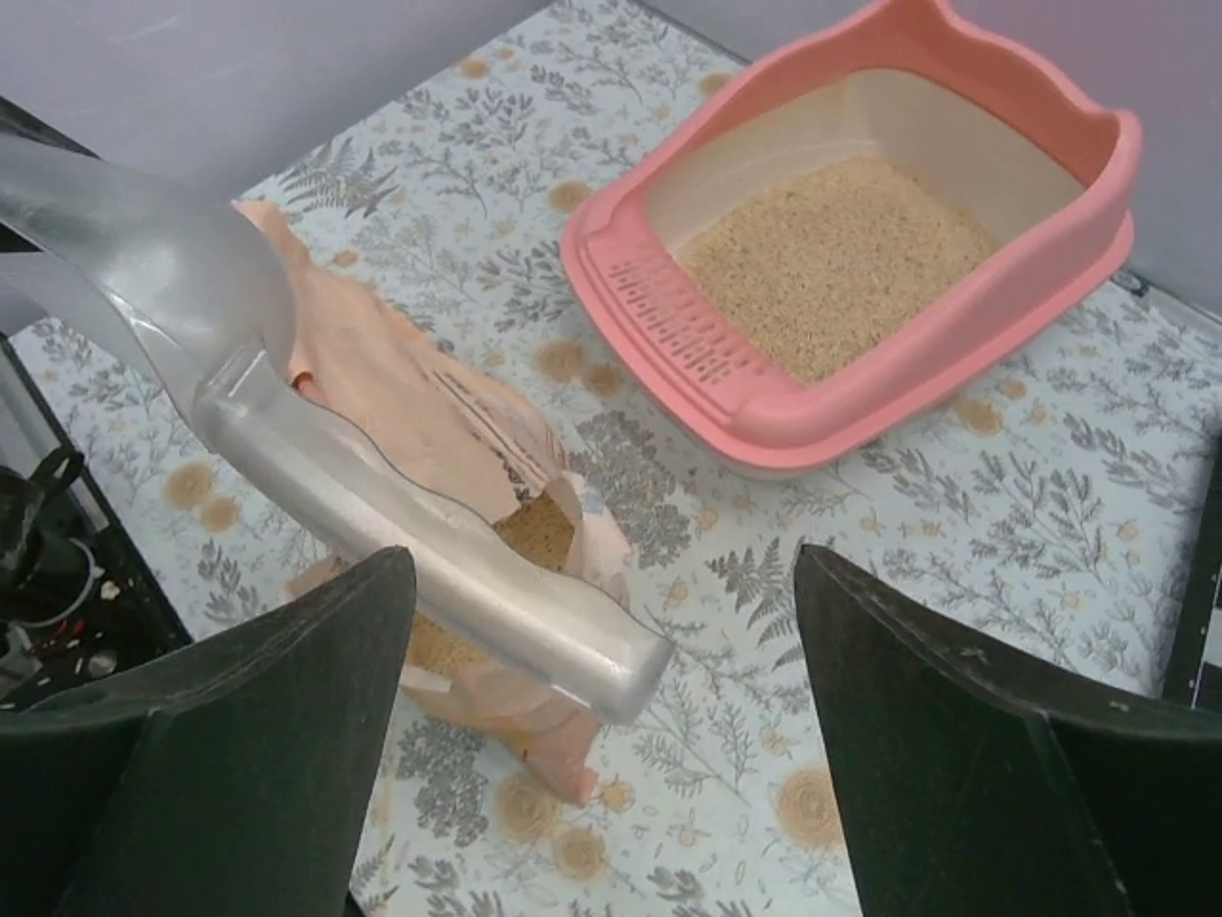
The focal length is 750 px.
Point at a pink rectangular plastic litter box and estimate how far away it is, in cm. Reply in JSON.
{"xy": [905, 85], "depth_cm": 61.2}
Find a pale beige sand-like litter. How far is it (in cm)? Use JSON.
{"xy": [833, 256], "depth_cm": 60.2}
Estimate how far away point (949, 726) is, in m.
0.083
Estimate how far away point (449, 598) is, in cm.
15.5
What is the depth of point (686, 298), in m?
0.512
